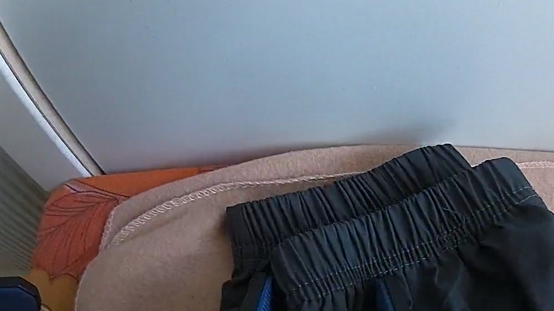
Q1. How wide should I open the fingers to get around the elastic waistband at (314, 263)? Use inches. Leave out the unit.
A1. 0.8

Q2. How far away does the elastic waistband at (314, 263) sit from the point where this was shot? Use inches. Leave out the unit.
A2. 4.1

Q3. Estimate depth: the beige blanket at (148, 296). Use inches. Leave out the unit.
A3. 4.2

